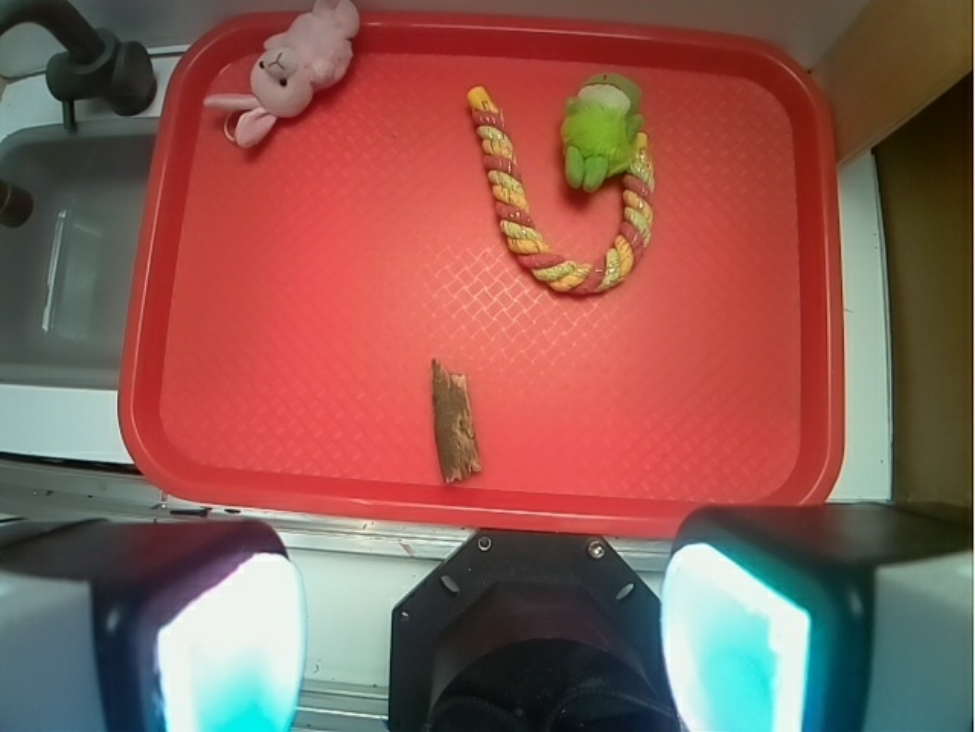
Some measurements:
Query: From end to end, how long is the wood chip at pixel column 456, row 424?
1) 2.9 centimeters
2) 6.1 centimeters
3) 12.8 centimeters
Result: 2) 6.1 centimeters
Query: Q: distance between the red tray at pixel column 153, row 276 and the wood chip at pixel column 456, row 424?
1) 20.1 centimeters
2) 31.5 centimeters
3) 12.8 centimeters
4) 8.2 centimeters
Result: 1) 20.1 centimeters
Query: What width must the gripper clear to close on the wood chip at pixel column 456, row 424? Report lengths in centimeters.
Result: 2.0 centimeters.
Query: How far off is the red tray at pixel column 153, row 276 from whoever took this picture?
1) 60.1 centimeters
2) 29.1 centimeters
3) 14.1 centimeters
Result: 2) 29.1 centimeters
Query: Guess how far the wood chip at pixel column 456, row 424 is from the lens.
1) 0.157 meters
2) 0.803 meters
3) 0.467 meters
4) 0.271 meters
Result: 4) 0.271 meters
